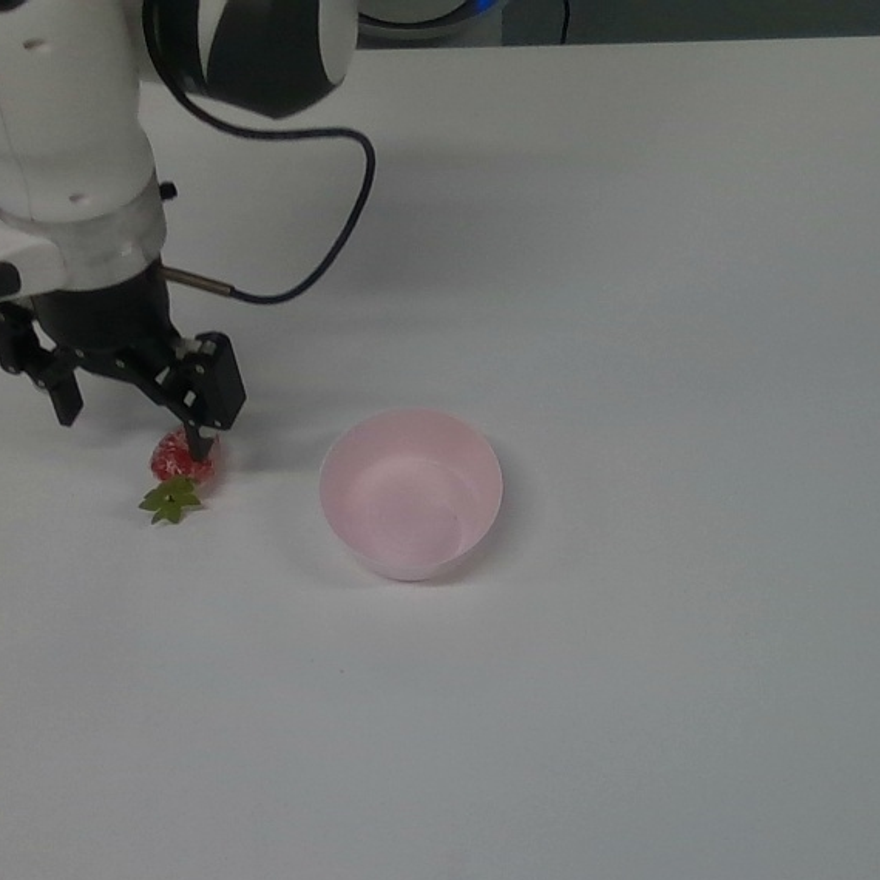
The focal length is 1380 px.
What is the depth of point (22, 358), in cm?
85.0
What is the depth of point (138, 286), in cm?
75.4
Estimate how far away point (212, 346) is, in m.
0.804
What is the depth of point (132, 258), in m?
0.727
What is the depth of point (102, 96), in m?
0.644
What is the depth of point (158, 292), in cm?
77.4
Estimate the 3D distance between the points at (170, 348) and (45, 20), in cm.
23.1
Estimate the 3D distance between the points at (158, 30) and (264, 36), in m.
0.056
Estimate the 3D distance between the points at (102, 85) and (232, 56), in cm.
7.2
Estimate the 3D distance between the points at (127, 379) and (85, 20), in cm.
24.5
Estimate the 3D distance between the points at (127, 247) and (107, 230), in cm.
1.9
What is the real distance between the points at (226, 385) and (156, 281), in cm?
7.8
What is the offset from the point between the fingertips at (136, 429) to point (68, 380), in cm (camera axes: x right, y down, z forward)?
-3.9, -3.0, -1.5
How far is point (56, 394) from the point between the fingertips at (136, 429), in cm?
5.5
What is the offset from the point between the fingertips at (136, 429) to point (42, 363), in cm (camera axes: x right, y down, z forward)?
-4.8, -3.8, -3.9
